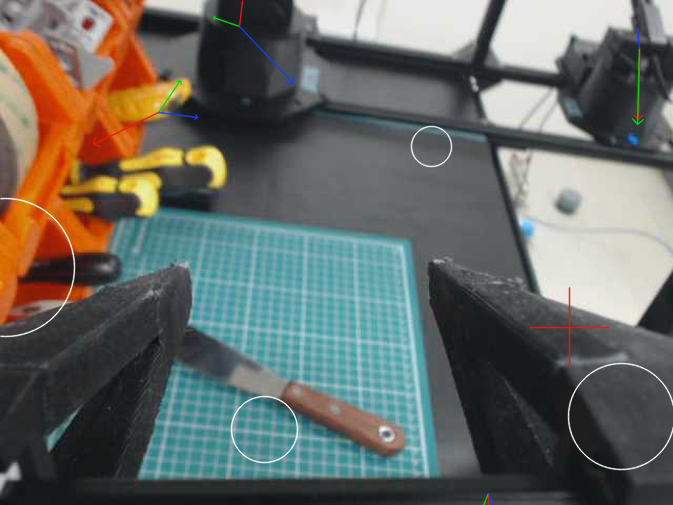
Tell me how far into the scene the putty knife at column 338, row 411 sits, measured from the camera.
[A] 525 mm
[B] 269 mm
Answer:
[A]
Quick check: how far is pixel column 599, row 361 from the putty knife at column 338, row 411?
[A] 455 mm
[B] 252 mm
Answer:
[A]
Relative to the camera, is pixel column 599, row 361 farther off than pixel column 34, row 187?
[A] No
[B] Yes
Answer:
[A]
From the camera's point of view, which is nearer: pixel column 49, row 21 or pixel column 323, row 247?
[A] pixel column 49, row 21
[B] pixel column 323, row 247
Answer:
[A]
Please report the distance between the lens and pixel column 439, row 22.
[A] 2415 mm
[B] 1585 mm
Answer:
[A]
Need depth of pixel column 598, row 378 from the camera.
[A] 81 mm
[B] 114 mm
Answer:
[A]
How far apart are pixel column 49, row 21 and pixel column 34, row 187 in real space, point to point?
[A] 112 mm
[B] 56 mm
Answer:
[A]
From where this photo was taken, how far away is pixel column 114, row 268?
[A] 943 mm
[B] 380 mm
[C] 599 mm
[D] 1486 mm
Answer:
[B]
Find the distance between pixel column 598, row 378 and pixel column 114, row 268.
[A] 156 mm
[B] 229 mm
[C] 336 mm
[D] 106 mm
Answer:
[C]
